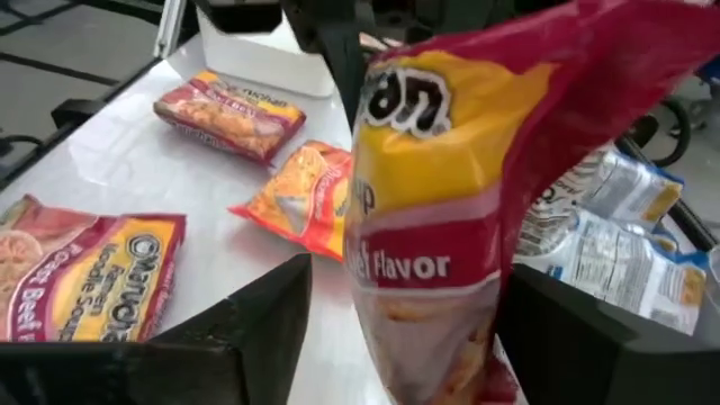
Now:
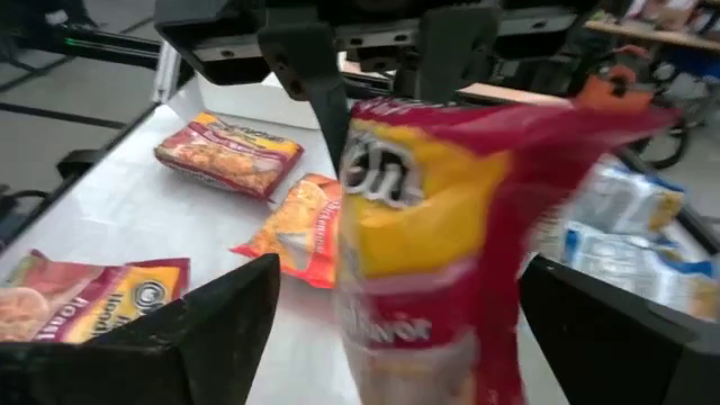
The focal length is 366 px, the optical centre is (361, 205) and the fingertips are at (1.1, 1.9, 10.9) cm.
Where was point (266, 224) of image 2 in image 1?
[265, 187]
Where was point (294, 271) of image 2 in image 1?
[290, 235]
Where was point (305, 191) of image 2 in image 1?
[306, 157]
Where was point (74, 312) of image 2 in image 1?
[68, 258]
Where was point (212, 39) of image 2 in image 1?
out of view
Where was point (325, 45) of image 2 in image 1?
out of view
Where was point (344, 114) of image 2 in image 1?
[361, 63]
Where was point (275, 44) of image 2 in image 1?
out of view
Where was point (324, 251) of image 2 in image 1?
[322, 218]
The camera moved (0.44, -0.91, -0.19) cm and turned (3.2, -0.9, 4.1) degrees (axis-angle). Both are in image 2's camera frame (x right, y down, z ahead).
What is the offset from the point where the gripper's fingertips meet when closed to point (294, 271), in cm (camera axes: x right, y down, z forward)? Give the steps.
Match in image 1: (290, 235)
Lens distortion: small
Corrected for the turn = (290, 235) rotated by (-3.2, 0.9, -4.1) degrees = (299, 260)
Shift in y = 260 - 271 = -11 px
Pixels from centre = 260 - 205 = 55 px
Depth = (focal length * move down - pixels from centre * move ahead) / shift = (366 * (-0.91) - 55 * (-0.19)) / (-11) = (-333.06 - (-10.45)) / (-11) = -322.61 / (-11) = 29.3 cm
Right of the camera = (x - centre x) * depth / focal length = (294 - 361) * 29.3 / 366 = -5.4 cm
Down from the camera = (y - centre y) * depth / focal length = (271 - 205) * 29.3 / 366 = 5.3 cm
Offset = (right, down, depth) - fingertips = (-5.4, 5.3, 29.3) - (1.1, 1.9, 10.9) = (-6.5, 3.4, 18.4) cm
Would closing now pinch that exact spot? no
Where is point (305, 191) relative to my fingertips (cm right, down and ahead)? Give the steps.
Match in image 1: (306, 157)
Lens distortion: small
Corrected for the turn = (306, 157) rotated by (-3.2, 0.9, -4.1) degrees = (310, 182)
Shift in y = 182 - 191 = -9 px, too small to triangulate
Estimated depth: about 36.1 cm
Right of the camera = (x - centre x) * depth / focal length = (305 - 361) * 36.1 / 366 = -5.5 cm
Down from the camera = (y - centre y) * depth / focal length = (191 - 205) * 36.1 / 366 = -1.4 cm
Offset = (right, down, depth) - fingertips = (-5.5, -1.4, 36.1) - (1.1, 1.9, 10.9) = (-6.6, -3.3, 25.2) cm
Would closing now pinch that exact spot? no
